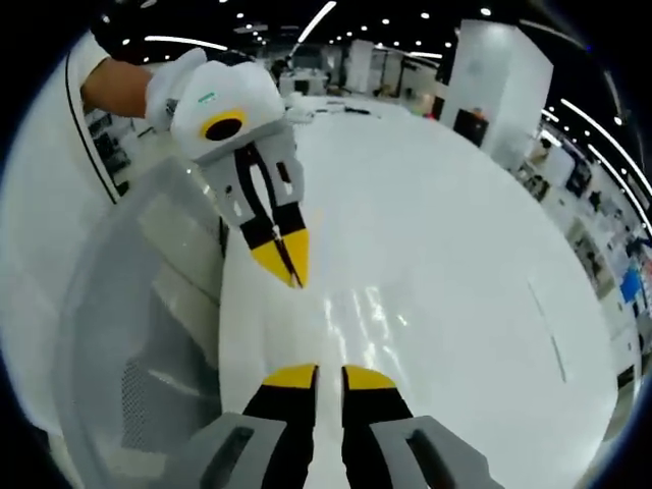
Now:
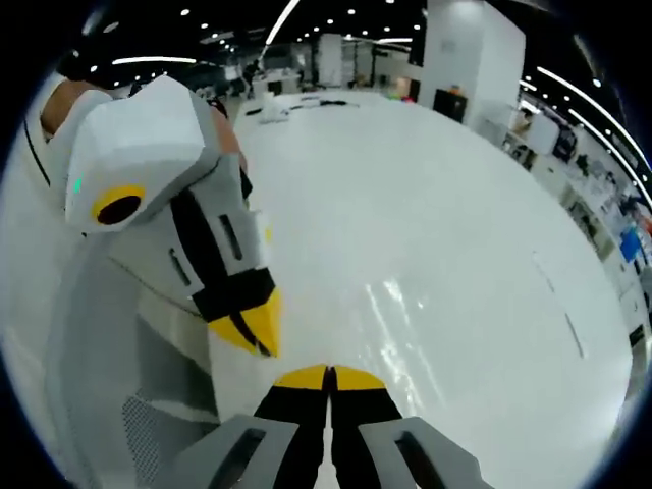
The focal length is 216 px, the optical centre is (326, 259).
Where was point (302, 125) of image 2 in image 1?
[324, 129]
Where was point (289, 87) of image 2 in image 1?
[316, 87]
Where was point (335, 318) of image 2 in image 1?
[335, 307]
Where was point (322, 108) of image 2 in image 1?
[346, 114]
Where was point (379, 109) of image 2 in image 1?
[400, 123]
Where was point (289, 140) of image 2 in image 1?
[312, 141]
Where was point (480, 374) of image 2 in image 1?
[460, 378]
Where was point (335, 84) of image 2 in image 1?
[361, 90]
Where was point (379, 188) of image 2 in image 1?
[389, 199]
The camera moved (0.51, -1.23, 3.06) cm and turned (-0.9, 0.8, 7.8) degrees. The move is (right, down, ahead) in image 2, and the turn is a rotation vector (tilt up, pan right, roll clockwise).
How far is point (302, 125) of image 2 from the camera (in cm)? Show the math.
In image 1: (324, 129)
Lens distortion: too large to triangulate
Estimated depth ≈ 63.4 cm
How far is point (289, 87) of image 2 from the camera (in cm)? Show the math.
In image 1: (316, 87)
Lens distortion: too large to triangulate
Estimated depth ≈ 344.5 cm
